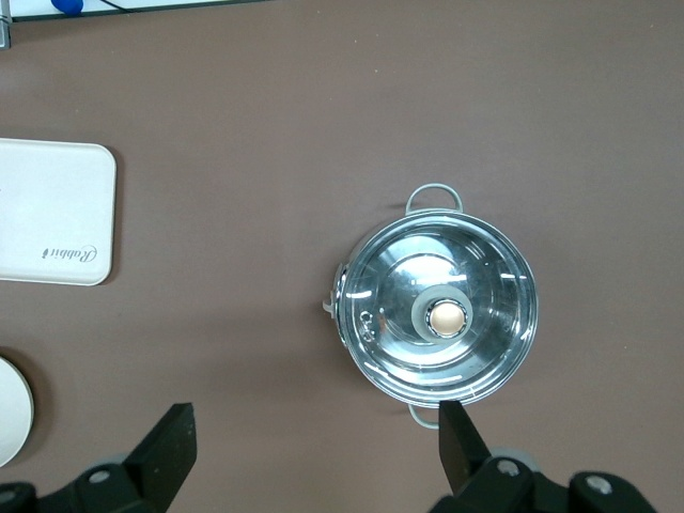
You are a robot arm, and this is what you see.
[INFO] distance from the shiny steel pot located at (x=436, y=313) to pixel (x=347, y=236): 9 in.
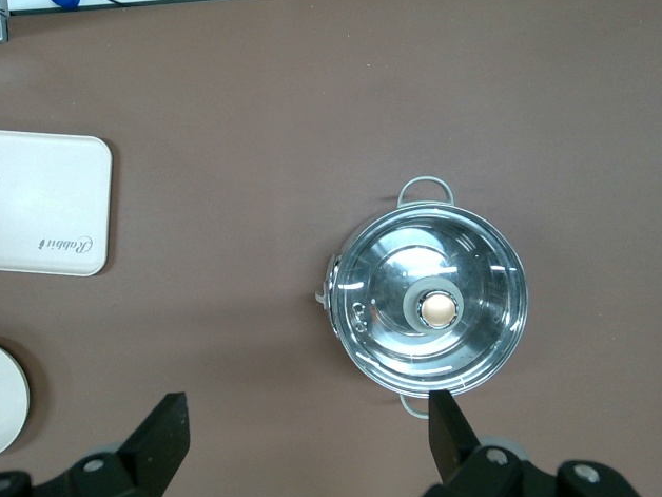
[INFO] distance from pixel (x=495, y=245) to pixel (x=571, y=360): 11 in.
